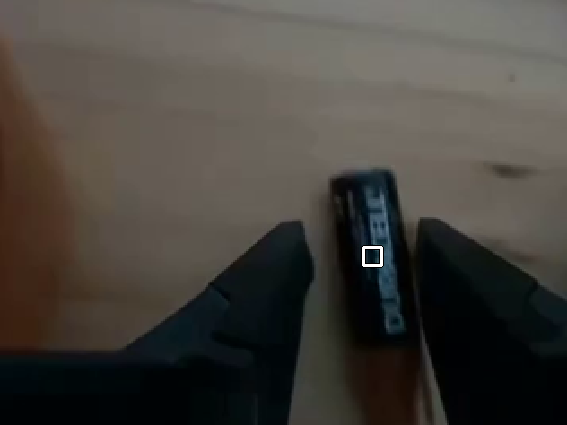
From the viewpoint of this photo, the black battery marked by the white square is 10 cm away.
